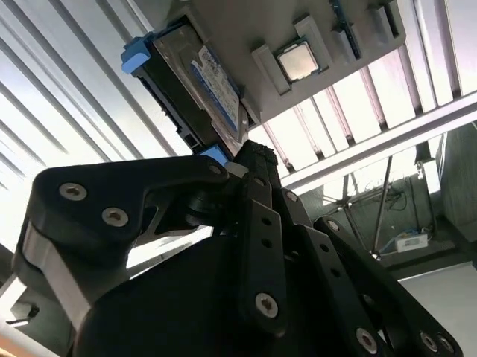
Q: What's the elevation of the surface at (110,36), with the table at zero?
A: 0.0 inches
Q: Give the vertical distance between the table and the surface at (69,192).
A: 10.6 inches
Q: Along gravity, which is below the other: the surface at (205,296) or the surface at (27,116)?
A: the surface at (27,116)
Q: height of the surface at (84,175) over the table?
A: 10.4 inches
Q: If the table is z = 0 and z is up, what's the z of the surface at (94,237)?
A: 11.1 inches
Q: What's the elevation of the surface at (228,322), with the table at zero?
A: 11.5 inches
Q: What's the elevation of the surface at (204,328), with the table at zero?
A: 11.6 inches
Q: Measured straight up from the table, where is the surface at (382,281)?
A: 10.4 inches
